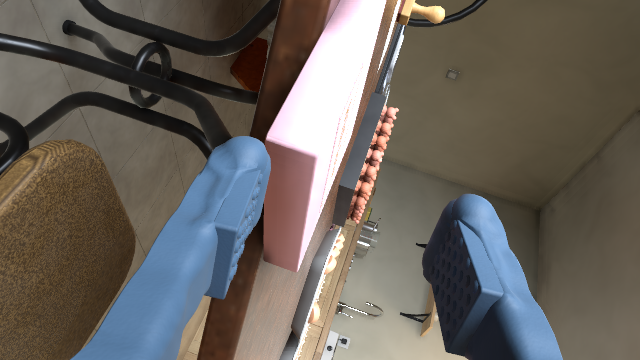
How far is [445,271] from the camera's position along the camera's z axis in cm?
12.1

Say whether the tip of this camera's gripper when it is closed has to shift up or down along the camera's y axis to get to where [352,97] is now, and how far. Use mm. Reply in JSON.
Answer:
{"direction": "up", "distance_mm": 48}

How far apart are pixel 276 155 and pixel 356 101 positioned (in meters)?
0.097

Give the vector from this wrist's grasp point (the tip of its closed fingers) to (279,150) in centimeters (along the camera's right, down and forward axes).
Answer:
(-2.4, -2.0, 2.6)

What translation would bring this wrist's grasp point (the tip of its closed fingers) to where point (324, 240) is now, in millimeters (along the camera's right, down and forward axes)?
(-1, 100, 674)

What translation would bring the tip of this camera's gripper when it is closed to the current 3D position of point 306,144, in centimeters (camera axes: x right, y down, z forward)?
(-1.4, -2.2, 2.4)

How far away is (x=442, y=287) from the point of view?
12.2 cm

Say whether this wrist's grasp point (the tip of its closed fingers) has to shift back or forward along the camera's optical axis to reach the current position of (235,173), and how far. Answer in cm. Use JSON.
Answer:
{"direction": "back", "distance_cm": 2.1}

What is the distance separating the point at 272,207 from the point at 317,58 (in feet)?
0.217

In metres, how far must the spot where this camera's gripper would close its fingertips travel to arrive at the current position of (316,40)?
0.094

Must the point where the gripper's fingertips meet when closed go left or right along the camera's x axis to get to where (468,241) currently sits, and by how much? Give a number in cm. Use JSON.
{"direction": "right", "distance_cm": 2.9}

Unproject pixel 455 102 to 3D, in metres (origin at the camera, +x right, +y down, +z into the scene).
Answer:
(1.107, -0.633, 3.658)

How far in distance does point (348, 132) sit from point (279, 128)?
0.110 m

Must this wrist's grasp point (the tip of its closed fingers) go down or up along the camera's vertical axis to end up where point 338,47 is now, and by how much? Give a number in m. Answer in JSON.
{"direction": "up", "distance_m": 0.065}

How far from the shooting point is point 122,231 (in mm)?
728

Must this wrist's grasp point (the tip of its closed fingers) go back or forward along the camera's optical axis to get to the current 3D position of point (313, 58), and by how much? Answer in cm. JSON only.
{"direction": "forward", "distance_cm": 5.0}

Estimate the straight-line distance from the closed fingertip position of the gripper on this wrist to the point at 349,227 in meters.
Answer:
3.158

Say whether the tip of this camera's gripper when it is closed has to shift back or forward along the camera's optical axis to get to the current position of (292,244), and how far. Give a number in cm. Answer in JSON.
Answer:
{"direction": "forward", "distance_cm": 8.2}

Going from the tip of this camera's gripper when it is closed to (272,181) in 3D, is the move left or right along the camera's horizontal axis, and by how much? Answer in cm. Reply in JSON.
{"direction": "left", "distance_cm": 2.8}

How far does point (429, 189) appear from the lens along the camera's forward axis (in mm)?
4302
